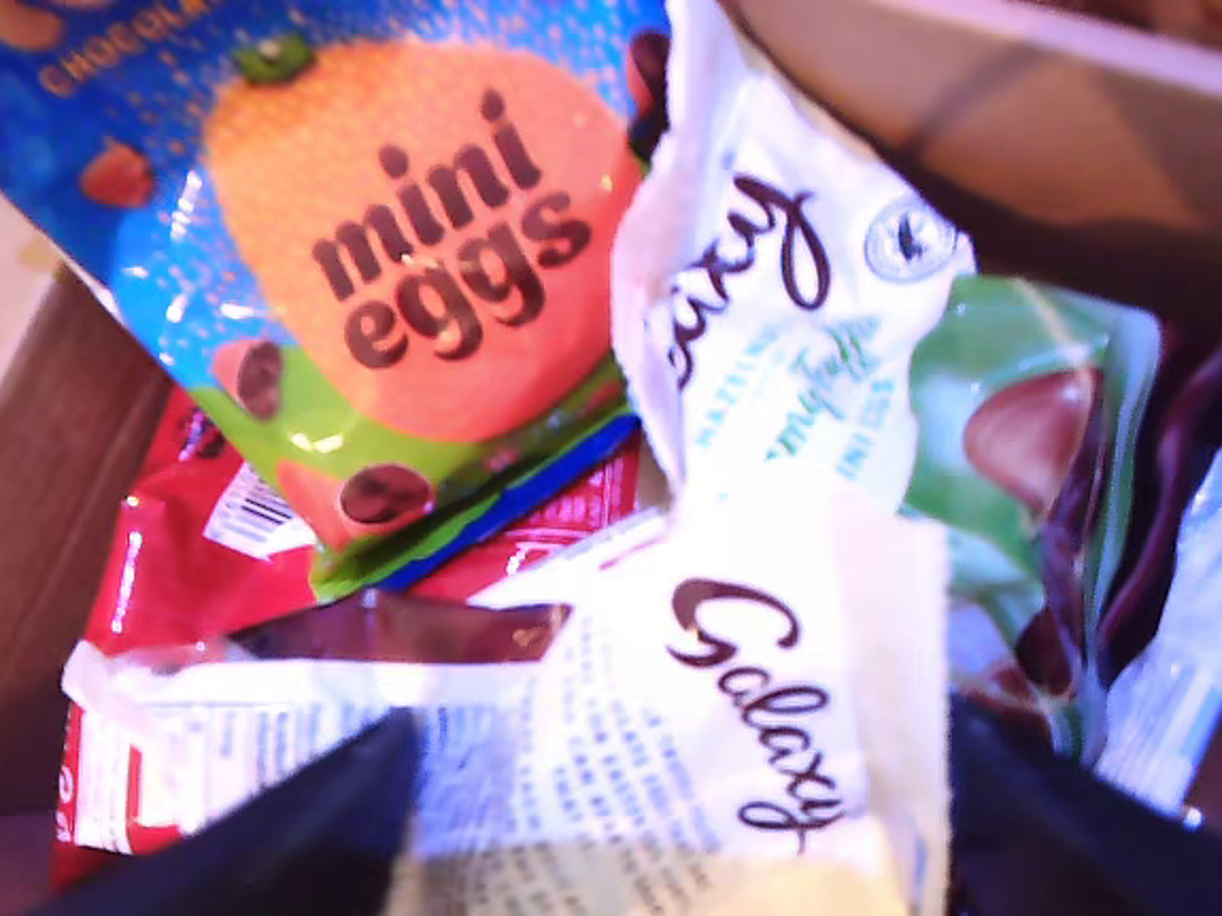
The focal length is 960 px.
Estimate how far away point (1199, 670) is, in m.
0.134
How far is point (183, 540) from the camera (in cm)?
18.0
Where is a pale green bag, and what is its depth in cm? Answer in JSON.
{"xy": [1031, 470], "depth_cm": 12.4}
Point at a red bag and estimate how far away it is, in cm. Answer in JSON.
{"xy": [183, 534], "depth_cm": 18.0}
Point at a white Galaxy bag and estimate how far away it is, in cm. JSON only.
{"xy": [670, 789], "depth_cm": 10.2}
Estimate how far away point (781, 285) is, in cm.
13.7
